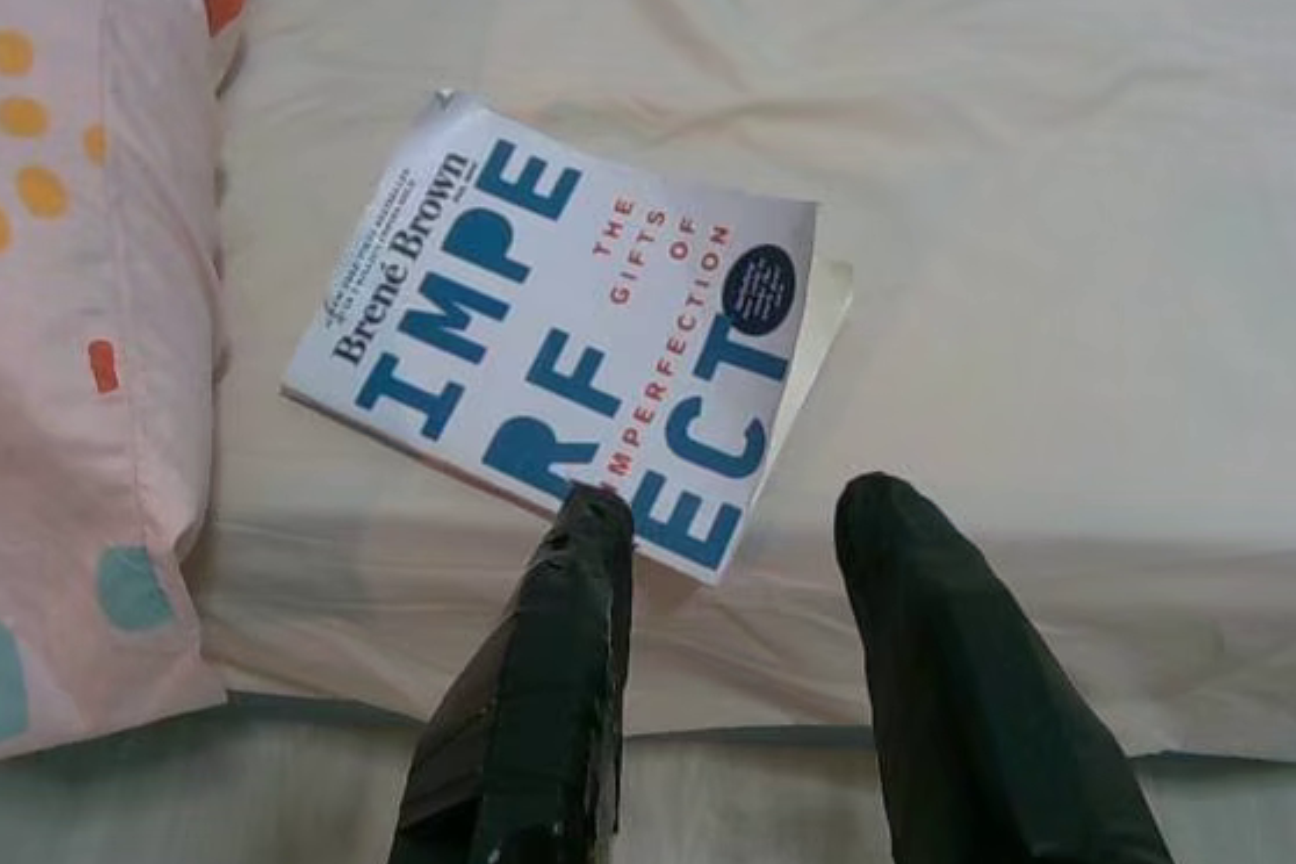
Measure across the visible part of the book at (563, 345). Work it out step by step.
True size ≈ 14.8 cm
Edges: (497, 490), (643, 173)
Apparent size = √((643 - 497)² + (490 - 173)²) = 349 px
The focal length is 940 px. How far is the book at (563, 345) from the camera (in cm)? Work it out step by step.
Distance from the camera = focal length · true size / apparent size = 940 · 14.8 / 349 = 39.9 cm
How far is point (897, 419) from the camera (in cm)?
38.8
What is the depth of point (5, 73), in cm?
30.9
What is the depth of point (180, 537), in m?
0.31
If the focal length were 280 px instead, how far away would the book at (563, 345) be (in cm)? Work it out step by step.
Distance from the camera = focal length · true size / apparent size = 280 · 14.8 / 349 = 11.9 cm
